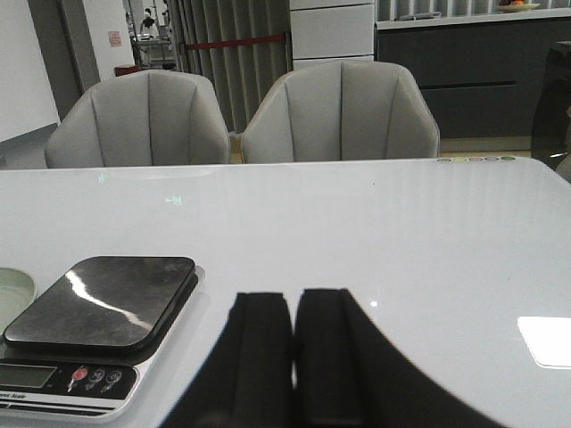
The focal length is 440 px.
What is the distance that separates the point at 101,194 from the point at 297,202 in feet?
1.205

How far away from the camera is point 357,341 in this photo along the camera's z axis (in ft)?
0.310

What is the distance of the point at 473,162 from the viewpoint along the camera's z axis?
80.3 centimetres

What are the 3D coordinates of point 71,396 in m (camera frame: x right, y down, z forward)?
(-0.156, 0.142, 0.327)

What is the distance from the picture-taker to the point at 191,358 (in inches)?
15.19

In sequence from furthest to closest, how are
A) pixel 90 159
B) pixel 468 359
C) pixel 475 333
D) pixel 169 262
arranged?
pixel 90 159
pixel 169 262
pixel 475 333
pixel 468 359

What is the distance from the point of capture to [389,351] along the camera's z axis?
90mm

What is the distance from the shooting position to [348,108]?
1.136 metres

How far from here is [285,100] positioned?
114.2 cm

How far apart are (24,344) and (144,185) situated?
1.592ft

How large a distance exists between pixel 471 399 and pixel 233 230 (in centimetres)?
37.6

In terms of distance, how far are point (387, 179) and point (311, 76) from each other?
49.7 centimetres

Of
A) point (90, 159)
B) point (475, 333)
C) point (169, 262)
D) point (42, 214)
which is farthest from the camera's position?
point (90, 159)

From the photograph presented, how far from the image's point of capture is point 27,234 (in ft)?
2.177

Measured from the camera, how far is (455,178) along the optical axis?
741mm

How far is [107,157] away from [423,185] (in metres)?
0.870

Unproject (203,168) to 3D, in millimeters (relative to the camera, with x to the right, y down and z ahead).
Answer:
(-162, -73, 902)

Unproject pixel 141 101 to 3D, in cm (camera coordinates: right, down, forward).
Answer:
(-39.3, -28.4, 122.4)

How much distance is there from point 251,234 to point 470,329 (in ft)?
1.000

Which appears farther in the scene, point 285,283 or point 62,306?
point 285,283

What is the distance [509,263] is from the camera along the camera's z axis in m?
0.491

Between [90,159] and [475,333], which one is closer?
[475,333]

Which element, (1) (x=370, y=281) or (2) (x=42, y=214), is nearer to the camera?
(1) (x=370, y=281)
